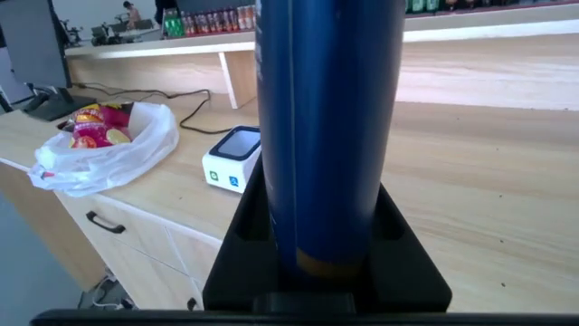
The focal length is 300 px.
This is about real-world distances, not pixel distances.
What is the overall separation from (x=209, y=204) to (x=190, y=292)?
0.244 metres

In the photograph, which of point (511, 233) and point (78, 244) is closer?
point (511, 233)

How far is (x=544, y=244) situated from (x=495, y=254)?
54 mm

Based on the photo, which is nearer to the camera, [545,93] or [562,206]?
[562,206]

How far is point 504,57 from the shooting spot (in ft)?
1.750

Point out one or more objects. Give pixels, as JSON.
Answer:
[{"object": "tube", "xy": [330, 118]}]

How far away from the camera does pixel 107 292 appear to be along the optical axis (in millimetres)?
1535

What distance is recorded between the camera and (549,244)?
31.7 centimetres

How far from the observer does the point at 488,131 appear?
50.6 centimetres

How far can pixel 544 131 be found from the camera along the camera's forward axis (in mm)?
480

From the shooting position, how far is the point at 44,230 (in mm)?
1362

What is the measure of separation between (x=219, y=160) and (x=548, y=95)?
59.7 cm

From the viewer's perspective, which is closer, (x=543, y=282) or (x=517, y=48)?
(x=543, y=282)

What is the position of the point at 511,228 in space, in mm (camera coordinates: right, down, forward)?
(259, 76, 342)

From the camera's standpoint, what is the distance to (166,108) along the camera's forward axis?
0.708m

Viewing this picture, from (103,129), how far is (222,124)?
0.833ft

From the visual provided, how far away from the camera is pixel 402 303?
0.065 m

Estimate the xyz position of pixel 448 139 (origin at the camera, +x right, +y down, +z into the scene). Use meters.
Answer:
(0.275, -0.040, 0.507)
